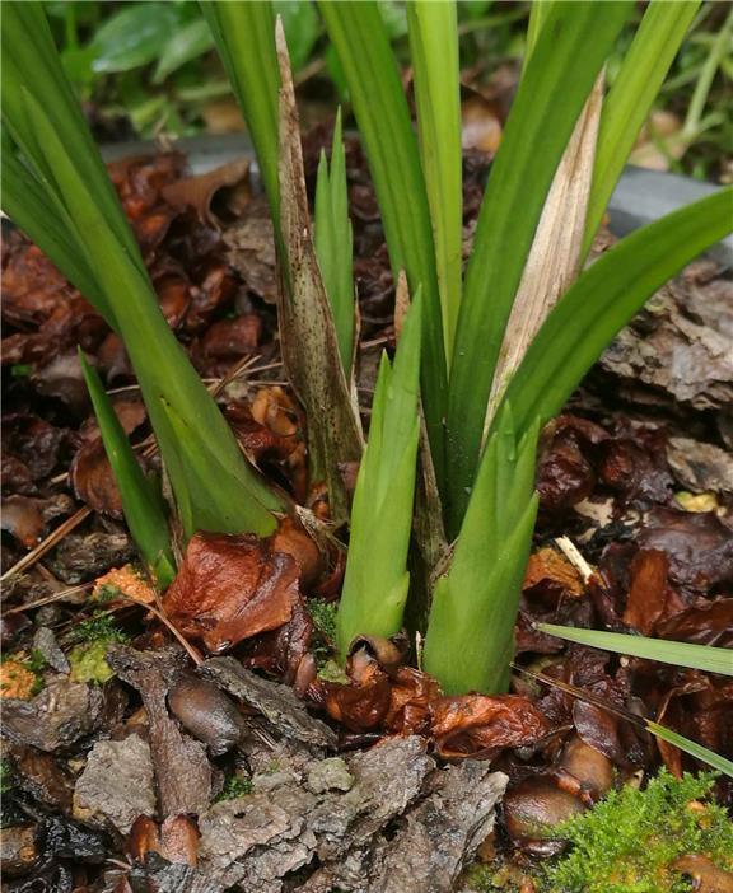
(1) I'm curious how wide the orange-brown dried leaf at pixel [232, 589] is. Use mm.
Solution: Approx. 29 millimetres.
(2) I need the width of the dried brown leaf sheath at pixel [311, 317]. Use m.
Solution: Approx. 0.014 metres.
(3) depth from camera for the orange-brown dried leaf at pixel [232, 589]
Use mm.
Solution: Approx. 427 millimetres.
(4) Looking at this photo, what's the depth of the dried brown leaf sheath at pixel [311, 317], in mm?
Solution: Approx. 428 millimetres.
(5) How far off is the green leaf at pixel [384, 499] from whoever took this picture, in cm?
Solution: Approx. 38.7 centimetres.
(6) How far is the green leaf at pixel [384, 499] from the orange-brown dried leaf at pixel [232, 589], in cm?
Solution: Approx. 6.3 centimetres.
